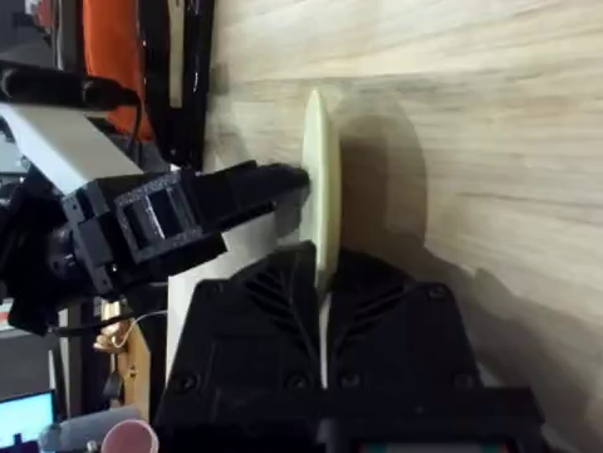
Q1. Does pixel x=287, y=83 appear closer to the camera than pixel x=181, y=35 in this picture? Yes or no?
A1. yes

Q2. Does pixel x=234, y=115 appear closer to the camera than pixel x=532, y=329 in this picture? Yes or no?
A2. no

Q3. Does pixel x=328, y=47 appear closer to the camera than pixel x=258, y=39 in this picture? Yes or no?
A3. yes

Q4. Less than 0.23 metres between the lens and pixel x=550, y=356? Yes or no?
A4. yes

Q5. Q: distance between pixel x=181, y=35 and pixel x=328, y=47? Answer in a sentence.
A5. The distance is about 0.220 metres.

